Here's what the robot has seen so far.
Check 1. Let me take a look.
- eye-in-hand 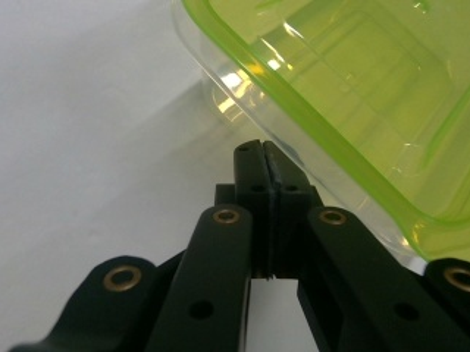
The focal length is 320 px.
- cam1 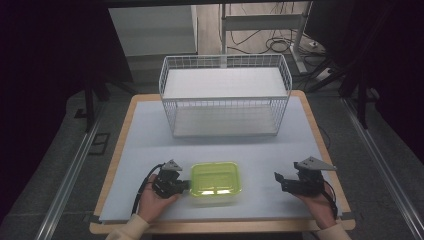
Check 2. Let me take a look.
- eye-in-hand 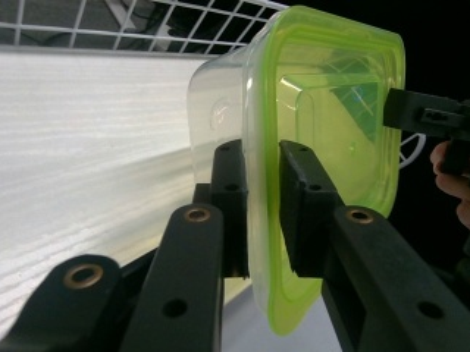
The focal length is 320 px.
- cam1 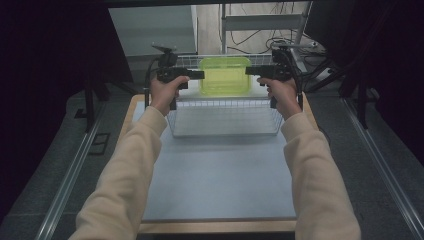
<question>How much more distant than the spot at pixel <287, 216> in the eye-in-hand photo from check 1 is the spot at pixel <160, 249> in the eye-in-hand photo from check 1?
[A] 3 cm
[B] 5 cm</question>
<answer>A</answer>
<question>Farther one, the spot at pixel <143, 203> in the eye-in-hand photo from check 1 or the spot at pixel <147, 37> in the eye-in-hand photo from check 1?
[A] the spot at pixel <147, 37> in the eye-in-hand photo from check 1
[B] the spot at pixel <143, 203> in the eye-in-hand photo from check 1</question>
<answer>A</answer>
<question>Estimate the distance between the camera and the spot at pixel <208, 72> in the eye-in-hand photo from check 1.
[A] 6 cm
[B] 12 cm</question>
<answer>B</answer>
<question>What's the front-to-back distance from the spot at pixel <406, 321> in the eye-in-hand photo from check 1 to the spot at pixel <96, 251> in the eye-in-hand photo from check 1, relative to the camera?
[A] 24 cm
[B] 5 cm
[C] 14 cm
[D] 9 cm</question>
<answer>B</answer>
